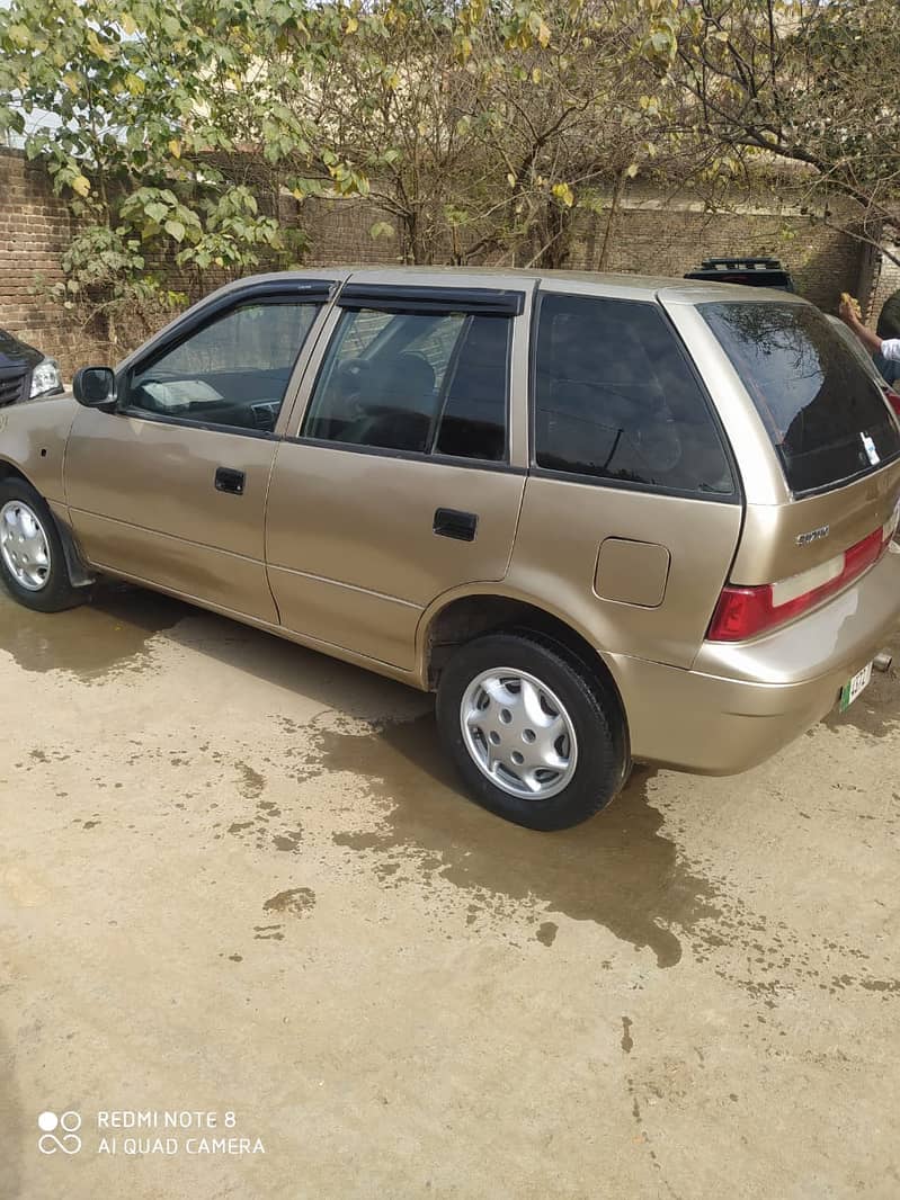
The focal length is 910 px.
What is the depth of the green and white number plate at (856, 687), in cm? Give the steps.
Endpoints: (872, 666), (839, 706)
Physical size ≈ 17.4 cm
Size in pixels = sqrt((872 - 839)^2 + (706 - 666)^2) = 52 px
Depth = focal length * physical size / size in pixels = 910 * 17.4 / 52 = 304.5 cm
